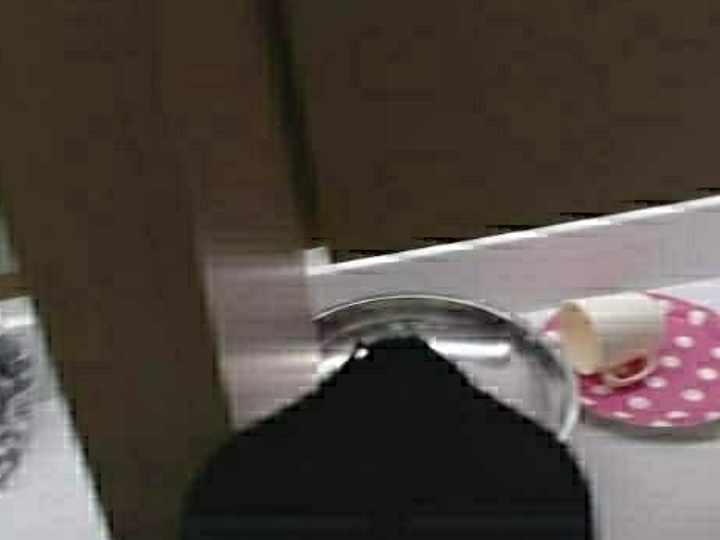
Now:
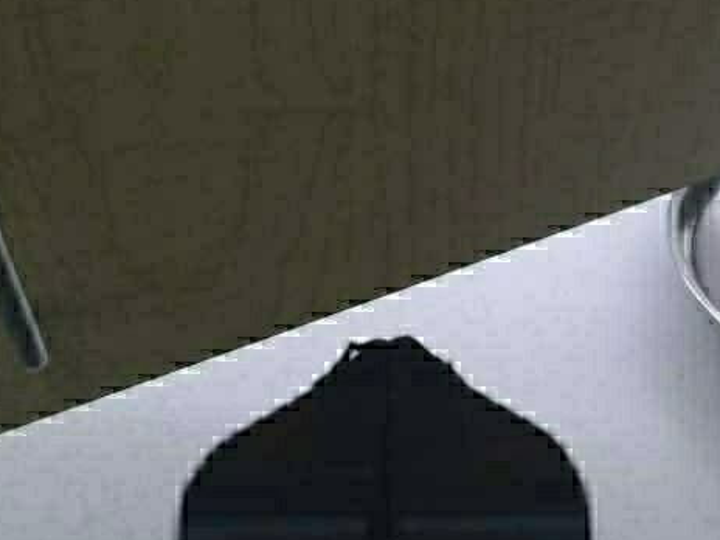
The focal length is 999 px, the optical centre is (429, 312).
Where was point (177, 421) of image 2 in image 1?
out of view
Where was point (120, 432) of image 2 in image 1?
out of view
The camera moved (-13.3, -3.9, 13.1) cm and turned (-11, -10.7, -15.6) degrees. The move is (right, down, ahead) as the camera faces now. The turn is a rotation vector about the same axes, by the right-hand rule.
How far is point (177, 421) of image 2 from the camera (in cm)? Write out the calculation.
Same point in image 1: out of view, so can't triangulate
Estimated depth ≈ 67.2 cm
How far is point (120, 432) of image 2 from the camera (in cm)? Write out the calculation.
Same point in image 1: out of view, so can't triangulate
Estimated depth ≈ 66.5 cm
